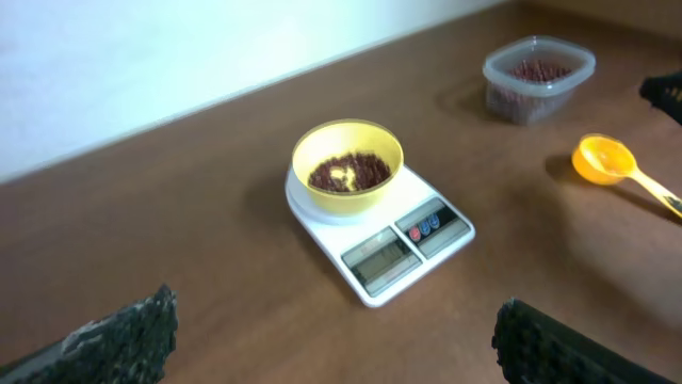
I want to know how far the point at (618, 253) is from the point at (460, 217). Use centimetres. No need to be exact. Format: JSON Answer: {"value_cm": 17}
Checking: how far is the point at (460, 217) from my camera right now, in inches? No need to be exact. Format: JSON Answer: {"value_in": 16}
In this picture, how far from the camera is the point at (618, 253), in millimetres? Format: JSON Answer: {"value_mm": 372}
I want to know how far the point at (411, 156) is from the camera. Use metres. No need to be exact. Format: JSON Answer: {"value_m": 0.50}
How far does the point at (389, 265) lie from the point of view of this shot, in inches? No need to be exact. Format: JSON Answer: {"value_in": 14}
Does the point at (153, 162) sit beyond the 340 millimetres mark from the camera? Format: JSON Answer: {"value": true}
